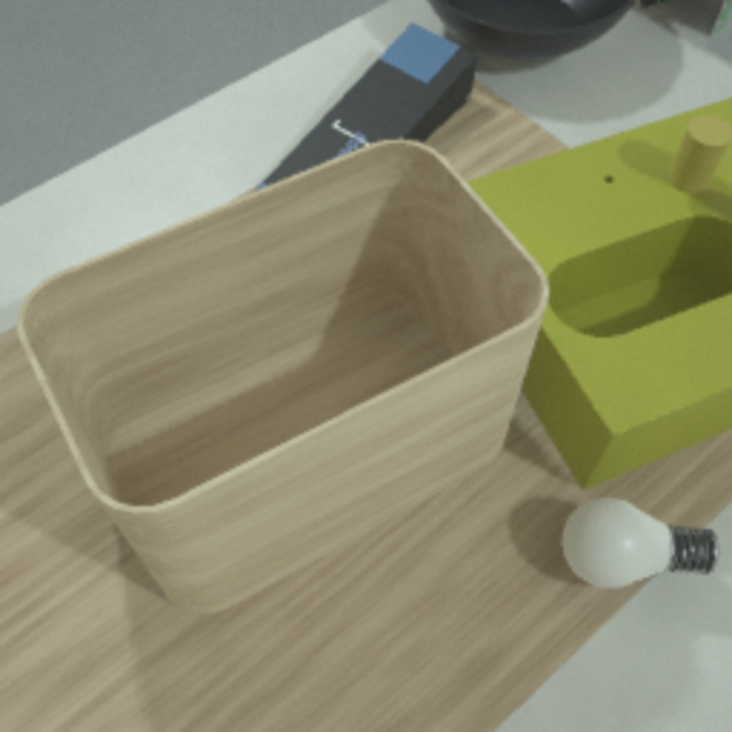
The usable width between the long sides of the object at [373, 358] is 8.7 cm.
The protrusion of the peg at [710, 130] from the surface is 2.5 cm.
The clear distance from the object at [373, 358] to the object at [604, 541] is 3.9 cm.
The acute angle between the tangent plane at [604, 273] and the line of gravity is 0 degrees.
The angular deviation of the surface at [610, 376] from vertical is 90 degrees.
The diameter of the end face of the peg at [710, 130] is 1.8 cm.
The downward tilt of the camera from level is 57 degrees.
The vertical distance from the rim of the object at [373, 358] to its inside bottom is 9.3 cm.
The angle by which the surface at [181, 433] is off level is 0 degrees.
